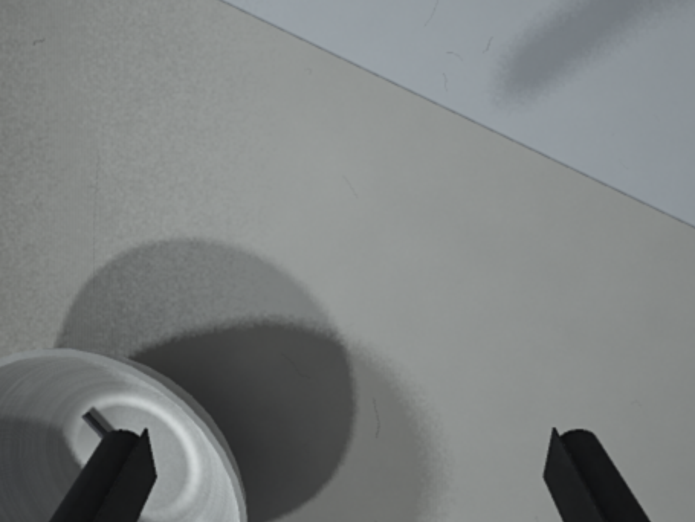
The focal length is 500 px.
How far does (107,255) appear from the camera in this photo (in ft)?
0.732

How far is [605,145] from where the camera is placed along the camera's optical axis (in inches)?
7.25

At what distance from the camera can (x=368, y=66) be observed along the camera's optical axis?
0.627 feet

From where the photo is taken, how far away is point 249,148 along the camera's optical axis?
0.204 meters

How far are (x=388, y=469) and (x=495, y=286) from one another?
0.096 metres

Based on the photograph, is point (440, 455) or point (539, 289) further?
point (440, 455)

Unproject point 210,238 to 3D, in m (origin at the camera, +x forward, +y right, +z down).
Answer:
(0.214, -0.059, -0.009)

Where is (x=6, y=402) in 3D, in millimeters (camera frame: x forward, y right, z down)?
(223, -151, 63)

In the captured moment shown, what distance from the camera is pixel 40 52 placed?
0.686 feet

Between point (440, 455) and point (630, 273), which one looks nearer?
point (630, 273)

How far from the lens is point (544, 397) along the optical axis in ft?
0.677

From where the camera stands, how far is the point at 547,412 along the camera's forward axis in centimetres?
20.7

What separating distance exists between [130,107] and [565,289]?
19.1cm

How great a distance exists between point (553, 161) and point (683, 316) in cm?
7.9

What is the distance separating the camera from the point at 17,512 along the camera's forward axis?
0.778 ft
